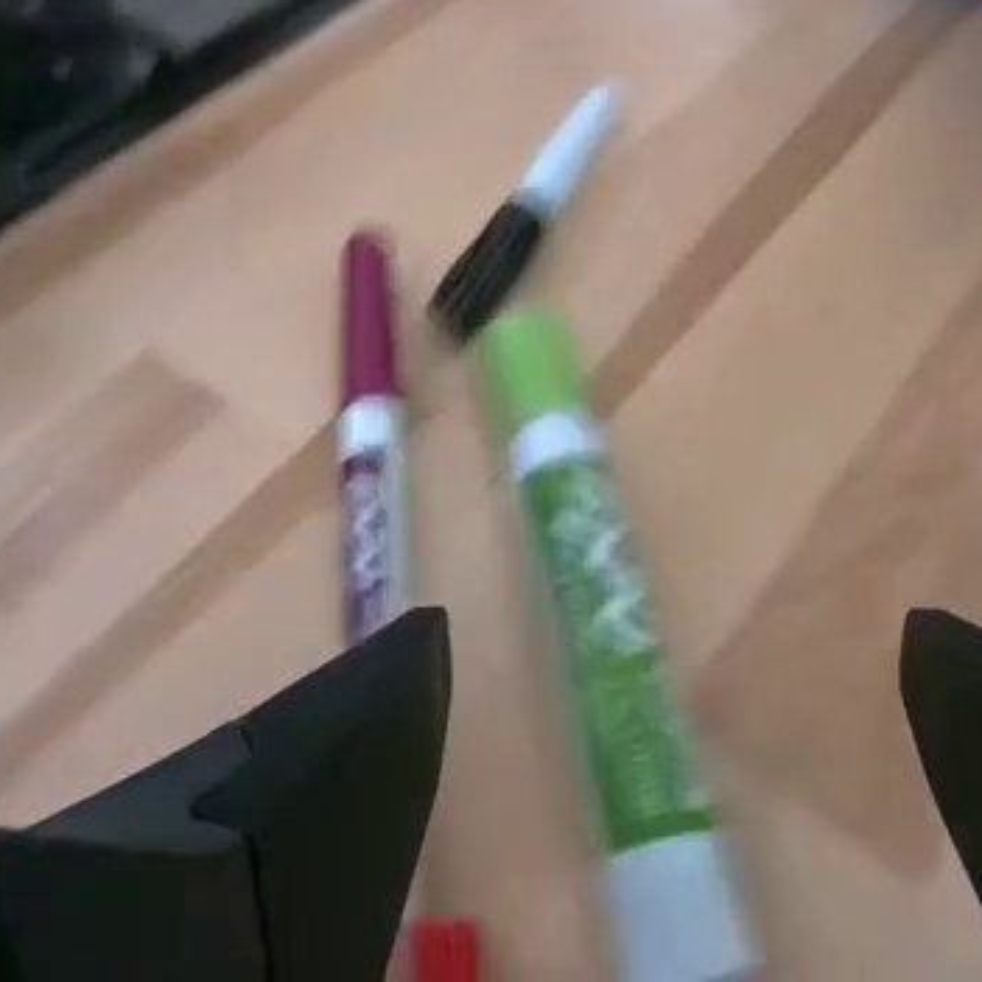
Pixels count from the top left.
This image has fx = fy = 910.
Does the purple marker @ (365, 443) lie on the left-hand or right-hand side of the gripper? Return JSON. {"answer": "left"}
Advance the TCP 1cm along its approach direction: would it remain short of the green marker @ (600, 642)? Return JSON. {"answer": true}
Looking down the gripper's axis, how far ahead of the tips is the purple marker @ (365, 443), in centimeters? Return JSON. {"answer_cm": 6.5}
